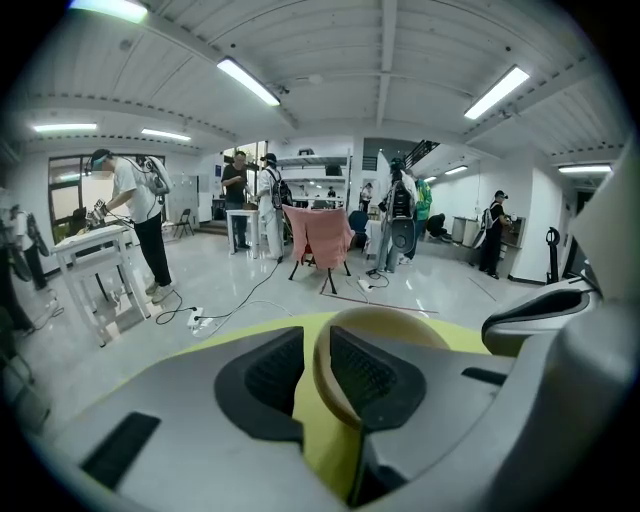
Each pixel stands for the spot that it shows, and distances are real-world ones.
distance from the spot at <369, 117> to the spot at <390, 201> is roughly 2.46 metres
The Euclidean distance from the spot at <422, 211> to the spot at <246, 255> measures 2.98 metres.
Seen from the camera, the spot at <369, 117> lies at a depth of 2.57 metres.
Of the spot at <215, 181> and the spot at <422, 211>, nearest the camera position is the spot at <422, 211>.
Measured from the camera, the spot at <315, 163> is 3.23 metres away.
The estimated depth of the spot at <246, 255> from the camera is 2.51 metres.
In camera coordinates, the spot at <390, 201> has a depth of 1.77 metres.
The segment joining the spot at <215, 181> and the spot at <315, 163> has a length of 4.01 metres.
